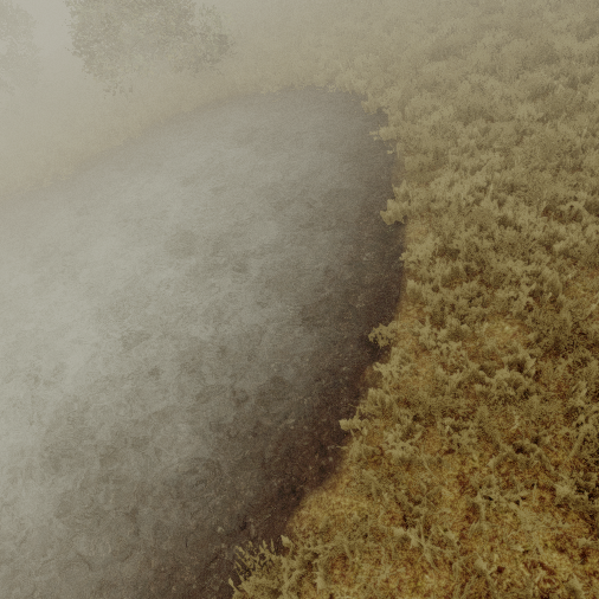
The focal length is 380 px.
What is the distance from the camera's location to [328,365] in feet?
19.4

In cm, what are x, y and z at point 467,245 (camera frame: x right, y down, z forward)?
(272, -85, 614)

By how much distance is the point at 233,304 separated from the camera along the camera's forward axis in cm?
761

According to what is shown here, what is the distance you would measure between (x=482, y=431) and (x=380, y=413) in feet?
4.15

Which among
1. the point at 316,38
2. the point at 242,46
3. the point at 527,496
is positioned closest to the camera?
the point at 527,496

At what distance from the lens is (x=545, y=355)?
4922 millimetres

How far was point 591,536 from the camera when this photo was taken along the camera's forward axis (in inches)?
140

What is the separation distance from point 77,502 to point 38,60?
1020 inches

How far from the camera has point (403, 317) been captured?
238 inches

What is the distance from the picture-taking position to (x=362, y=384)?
5500 millimetres

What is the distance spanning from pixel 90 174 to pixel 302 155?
28.9 feet

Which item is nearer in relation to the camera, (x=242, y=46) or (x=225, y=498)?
(x=225, y=498)

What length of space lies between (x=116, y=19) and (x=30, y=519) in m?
13.5

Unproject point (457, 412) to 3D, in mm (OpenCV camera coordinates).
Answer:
(1958, 1405, 4529)

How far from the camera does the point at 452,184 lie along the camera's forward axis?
763 centimetres

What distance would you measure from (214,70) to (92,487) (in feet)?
50.7

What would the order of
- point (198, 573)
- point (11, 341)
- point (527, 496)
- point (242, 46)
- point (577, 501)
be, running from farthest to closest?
point (242, 46), point (11, 341), point (198, 573), point (527, 496), point (577, 501)

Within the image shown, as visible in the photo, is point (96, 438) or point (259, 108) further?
point (259, 108)

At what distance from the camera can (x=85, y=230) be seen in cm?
1191

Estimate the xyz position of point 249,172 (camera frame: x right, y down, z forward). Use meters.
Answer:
(-1.39, -3.53, 11.01)

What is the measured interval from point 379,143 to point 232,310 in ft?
18.7

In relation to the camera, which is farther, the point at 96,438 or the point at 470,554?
the point at 96,438
